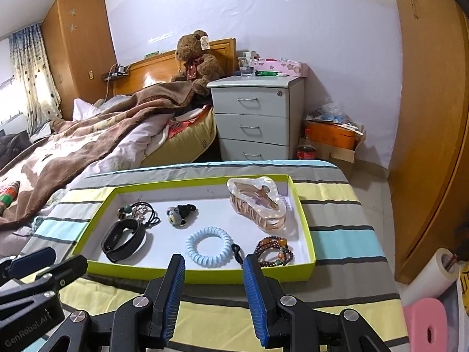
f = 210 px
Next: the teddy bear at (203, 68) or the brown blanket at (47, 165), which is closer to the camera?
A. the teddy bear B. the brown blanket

B. the brown blanket

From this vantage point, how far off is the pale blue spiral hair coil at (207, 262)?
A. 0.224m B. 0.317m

A. 0.224m

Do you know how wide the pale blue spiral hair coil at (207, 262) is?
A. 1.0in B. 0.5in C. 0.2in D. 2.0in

D. 2.0in

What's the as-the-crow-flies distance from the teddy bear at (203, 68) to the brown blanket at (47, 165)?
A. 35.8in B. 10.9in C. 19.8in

A. 35.8in

